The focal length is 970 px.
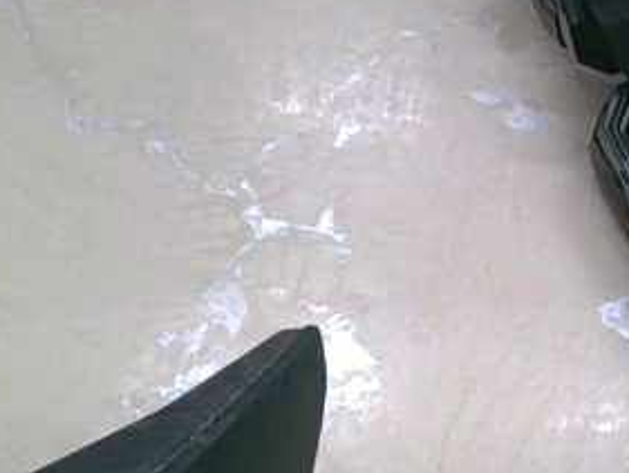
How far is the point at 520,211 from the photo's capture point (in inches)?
15.28

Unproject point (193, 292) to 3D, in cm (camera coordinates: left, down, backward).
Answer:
(4.4, 2.2, -40.0)

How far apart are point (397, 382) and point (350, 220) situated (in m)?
0.067

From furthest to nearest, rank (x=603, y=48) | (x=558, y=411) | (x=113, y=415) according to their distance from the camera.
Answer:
(x=113, y=415) → (x=558, y=411) → (x=603, y=48)

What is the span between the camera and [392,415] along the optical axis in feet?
1.242

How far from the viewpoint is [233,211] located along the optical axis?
0.405 m

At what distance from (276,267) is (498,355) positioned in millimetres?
94

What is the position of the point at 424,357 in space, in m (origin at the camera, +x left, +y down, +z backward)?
(-0.044, 0.047, -0.382)

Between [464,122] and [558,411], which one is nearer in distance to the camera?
[558,411]

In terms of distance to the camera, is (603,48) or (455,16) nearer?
(603,48)

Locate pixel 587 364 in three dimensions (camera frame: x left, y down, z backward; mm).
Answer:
(-107, 51, -371)

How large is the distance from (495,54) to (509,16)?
0.019 metres

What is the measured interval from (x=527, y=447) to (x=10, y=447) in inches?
7.61

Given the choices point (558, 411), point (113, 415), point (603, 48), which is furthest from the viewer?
point (113, 415)

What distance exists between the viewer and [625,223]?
1.195 feet

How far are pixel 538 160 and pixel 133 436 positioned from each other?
30.9 centimetres

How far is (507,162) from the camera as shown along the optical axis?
15.48 inches

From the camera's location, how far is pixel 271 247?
40.0 cm

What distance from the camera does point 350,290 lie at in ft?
1.284

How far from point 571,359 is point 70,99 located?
23.0 centimetres

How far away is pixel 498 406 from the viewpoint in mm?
373

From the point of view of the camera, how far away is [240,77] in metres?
0.417

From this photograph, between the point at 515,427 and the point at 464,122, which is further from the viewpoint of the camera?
the point at 464,122
